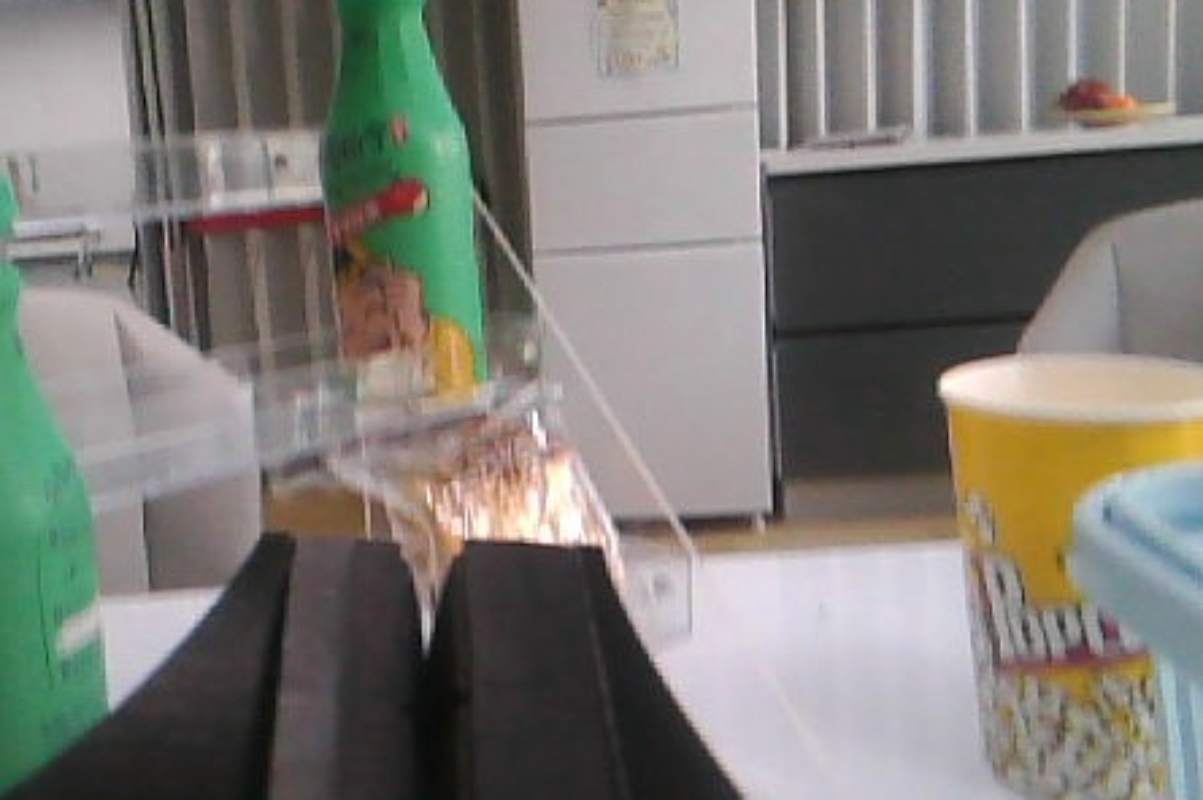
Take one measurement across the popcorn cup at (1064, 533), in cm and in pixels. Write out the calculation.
Actual span ≈ 20.6 cm
Edge pixels: (1020, 789), (1095, 355)
Span in the image = √((1095 − 1020)² + (789 − 355)²) = 440 px
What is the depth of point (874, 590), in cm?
84.8
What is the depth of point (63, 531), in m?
0.385
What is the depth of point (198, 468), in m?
0.494
